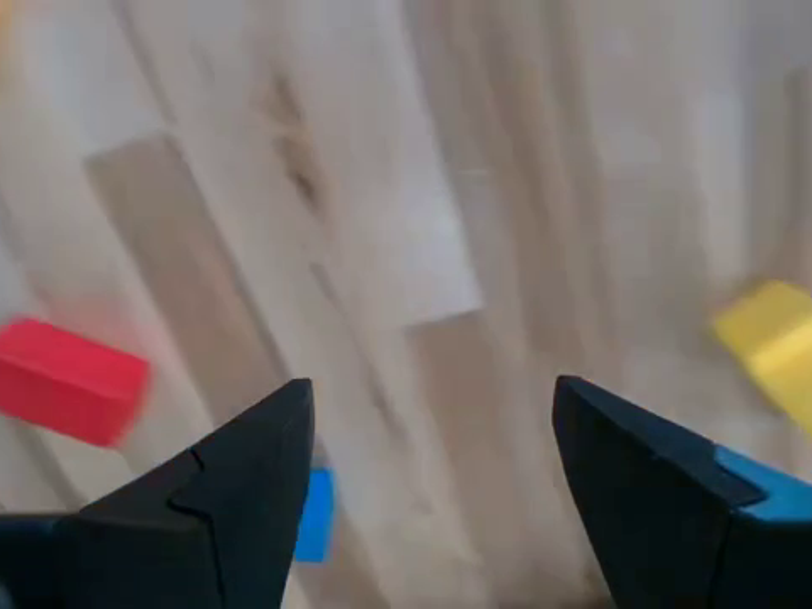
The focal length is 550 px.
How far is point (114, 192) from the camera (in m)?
0.216
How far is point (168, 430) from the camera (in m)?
0.260
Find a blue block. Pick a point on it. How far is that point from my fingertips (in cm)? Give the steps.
Where the fingertips would meet: pixel (438, 400), depth ≈ 10.9 cm
Blue block: pixel (315, 525), depth ≈ 23.8 cm
Ahead = object depth − fingertip depth = 23.8 − 10.9 = 12.9 cm
Right of the fingertips ≈ -4.1 cm
Down from the fingertips ≈ 7.7 cm
Distance = √(ahead² + right² + down²) = √(12.9² + (-4.1)² + 7.7²) = 15.6 cm
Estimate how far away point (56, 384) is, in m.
0.221
